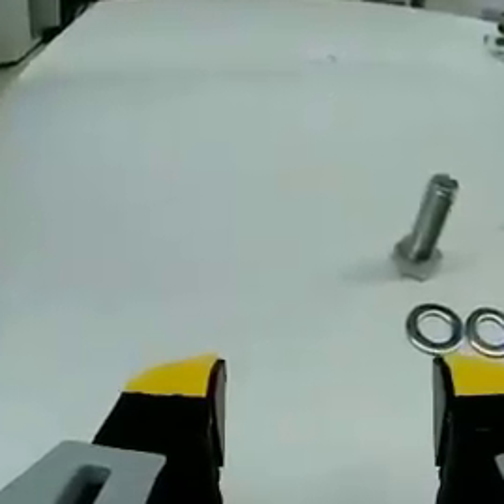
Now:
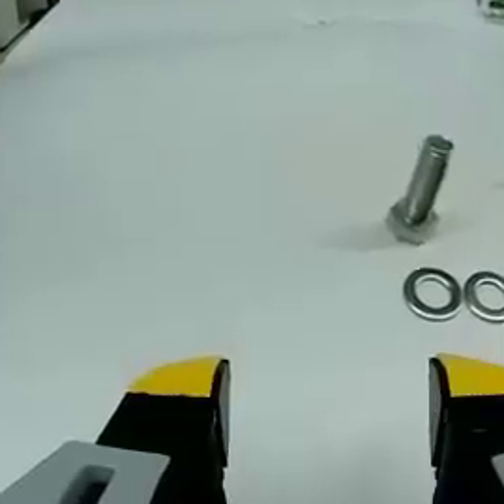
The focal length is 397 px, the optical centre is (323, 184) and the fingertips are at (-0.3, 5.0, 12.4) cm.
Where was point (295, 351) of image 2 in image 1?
[296, 380]
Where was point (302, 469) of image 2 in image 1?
[301, 494]
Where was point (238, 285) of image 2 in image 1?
[242, 313]
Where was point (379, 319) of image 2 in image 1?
[380, 352]
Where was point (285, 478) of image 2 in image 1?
[285, 503]
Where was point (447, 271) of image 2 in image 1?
[449, 307]
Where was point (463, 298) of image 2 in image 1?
[465, 334]
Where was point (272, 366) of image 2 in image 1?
[273, 393]
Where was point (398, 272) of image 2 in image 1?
[401, 307]
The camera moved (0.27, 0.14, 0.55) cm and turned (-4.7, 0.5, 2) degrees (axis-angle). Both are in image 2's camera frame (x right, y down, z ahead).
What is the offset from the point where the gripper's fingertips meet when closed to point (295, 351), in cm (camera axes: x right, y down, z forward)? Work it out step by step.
Same point in image 1: (296, 380)
Lens distortion: too large to triangulate
Estimated depth ≈ 18.5 cm
Right of the camera ≈ -1.4 cm
Down from the camera ≈ 8.3 cm
Offset = (right, down, depth) − fingertips = (-1.4, 8.3, 18.5) − (-0.3, 5.0, 12.4) = (-1.1, 3.3, 6.1) cm
If I closed now, would that point be between the fingertips? no
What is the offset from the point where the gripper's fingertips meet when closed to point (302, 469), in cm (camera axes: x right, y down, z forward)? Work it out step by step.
Same point in image 1: (301, 494)
Lens distortion: too large to triangulate
Estimated depth ≈ 13.9 cm
Right of the camera ≈ -0.9 cm
Down from the camera ≈ 12.3 cm
Offset = (right, down, depth) − fingertips = (-0.9, 12.3, 13.9) − (-0.3, 5.0, 12.4) = (-0.6, 7.3, 1.5) cm
If I closed now, would that point be between the fingertips? no
